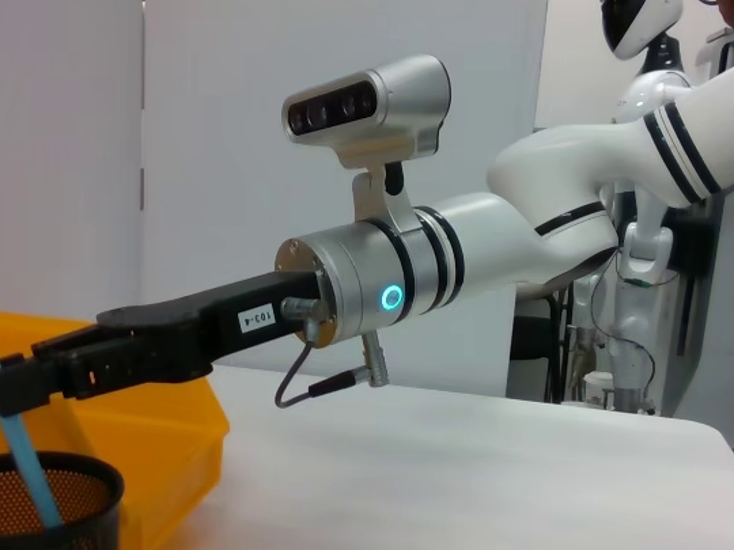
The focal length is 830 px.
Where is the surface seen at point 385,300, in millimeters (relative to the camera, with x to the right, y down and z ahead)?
(9, 13, 412)

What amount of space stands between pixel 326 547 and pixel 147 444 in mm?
137

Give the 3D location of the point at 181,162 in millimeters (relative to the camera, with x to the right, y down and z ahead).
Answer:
(-192, -117, 863)

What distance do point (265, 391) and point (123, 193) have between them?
24.7 centimetres

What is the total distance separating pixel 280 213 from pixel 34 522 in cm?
51.4

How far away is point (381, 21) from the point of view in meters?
0.80

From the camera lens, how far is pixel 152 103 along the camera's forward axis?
0.85 m

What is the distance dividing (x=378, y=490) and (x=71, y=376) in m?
0.32

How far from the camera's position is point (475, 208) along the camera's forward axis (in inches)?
17.92

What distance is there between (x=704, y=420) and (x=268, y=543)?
175.9 centimetres

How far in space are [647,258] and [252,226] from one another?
124.7 centimetres

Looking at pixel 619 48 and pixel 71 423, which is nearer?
pixel 71 423

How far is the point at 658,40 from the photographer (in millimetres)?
2069

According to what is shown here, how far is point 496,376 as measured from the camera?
86.1 cm

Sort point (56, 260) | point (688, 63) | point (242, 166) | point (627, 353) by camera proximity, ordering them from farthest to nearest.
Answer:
point (688, 63)
point (627, 353)
point (242, 166)
point (56, 260)

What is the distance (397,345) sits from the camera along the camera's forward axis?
0.87 m

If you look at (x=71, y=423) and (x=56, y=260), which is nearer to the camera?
(x=71, y=423)

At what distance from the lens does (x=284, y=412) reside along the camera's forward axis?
29.75 inches

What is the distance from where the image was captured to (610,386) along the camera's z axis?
2.09m

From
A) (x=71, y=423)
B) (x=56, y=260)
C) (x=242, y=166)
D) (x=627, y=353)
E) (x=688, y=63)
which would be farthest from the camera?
(x=688, y=63)

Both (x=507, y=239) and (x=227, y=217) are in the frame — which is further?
(x=227, y=217)

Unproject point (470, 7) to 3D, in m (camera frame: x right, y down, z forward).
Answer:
(0.098, -0.252, 0.789)

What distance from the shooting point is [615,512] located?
0.59 metres
